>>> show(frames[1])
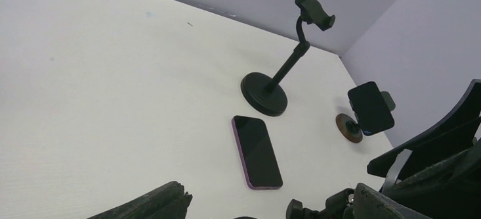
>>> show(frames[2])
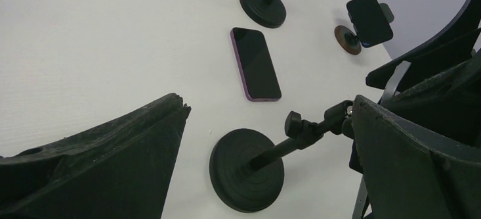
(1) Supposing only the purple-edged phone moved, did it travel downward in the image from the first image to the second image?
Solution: no
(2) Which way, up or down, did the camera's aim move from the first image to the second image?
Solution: down
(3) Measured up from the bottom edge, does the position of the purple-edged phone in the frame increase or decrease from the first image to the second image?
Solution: increase
